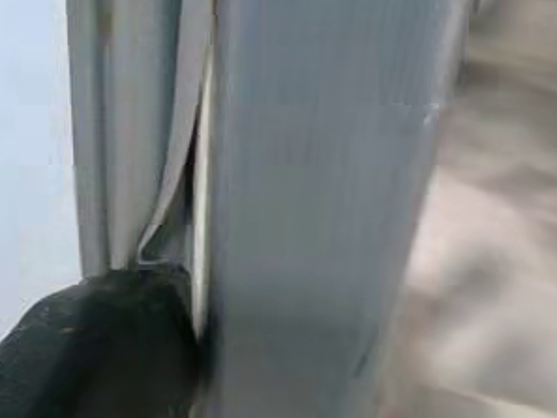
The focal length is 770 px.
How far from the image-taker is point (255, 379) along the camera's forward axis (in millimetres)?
98

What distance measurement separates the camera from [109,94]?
96 millimetres

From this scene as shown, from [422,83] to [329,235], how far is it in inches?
0.80

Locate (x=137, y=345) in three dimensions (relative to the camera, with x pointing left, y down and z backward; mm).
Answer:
(14, 14, -81)

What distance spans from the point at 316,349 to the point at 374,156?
2.7 centimetres

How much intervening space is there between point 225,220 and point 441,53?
1.21 inches

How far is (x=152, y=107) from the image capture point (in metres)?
0.095

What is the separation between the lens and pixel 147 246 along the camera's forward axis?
0.102 metres

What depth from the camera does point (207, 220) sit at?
9.2 centimetres

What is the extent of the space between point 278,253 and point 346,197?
0.036 feet

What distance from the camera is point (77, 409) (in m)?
0.068

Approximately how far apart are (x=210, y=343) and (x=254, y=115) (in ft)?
0.104

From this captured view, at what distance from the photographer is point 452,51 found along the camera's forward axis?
0.077 metres

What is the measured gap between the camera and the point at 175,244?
101 mm

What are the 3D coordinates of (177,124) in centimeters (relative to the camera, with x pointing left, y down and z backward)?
(1.2, -1.0, -9.4)

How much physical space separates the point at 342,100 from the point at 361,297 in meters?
0.024

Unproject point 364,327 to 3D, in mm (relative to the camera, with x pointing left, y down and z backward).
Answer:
(-11, 14, -93)

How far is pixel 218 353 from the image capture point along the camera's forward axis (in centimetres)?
9.7
